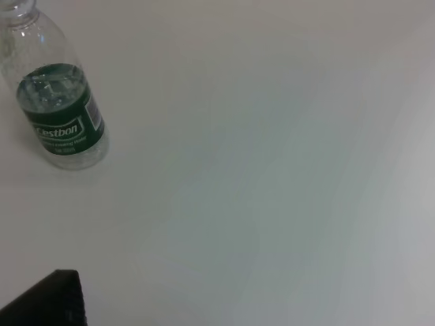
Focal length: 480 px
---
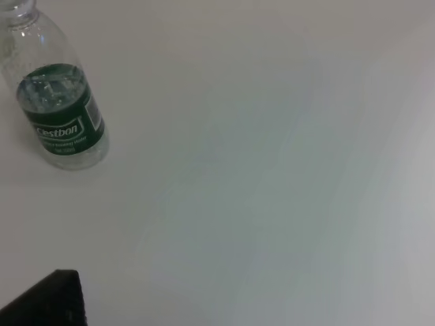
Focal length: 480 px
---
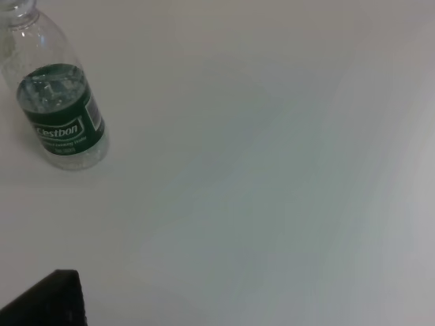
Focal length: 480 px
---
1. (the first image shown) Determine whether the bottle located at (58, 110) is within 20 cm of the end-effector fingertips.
No
